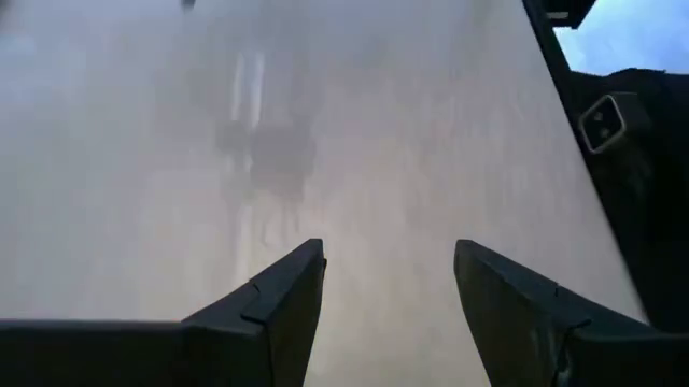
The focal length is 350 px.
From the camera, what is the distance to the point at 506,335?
74 millimetres

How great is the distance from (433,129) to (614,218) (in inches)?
7.47

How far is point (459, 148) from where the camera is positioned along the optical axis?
360 mm

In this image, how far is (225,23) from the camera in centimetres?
45.0

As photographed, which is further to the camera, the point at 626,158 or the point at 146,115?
the point at 146,115

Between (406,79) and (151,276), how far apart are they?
0.333 metres

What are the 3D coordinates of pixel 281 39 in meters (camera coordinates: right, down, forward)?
(-0.083, -0.199, 0.436)

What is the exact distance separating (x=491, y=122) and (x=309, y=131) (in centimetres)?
19.7

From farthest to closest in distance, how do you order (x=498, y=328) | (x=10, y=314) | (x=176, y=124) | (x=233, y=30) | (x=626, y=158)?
(x=233, y=30)
(x=176, y=124)
(x=626, y=158)
(x=10, y=314)
(x=498, y=328)

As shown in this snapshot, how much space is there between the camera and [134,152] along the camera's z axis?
0.360 meters

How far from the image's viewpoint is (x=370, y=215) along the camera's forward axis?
1.075 feet

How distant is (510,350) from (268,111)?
0.357m

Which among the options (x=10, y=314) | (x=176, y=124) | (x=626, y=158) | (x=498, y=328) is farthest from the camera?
(x=176, y=124)

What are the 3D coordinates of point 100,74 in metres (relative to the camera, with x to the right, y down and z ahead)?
(-0.294, -0.146, 0.410)

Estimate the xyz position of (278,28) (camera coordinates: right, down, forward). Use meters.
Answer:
(-0.089, -0.216, 0.444)

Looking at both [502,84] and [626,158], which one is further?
[502,84]

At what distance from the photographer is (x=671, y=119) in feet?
1.086

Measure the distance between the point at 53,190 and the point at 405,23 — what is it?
0.439 m

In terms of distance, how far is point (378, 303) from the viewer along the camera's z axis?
292 mm

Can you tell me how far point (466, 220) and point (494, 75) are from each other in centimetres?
19.3

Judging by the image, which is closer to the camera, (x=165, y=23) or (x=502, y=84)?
(x=502, y=84)

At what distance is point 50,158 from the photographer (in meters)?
0.357

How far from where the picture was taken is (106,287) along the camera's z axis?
29.8 cm
